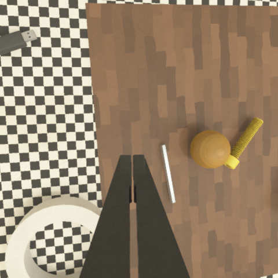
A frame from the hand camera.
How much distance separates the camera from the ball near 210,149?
Approx. 24 centimetres.

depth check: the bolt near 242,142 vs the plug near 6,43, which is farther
The bolt.

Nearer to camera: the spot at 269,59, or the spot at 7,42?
The spot at 7,42.

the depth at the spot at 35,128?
Approx. 24 centimetres.

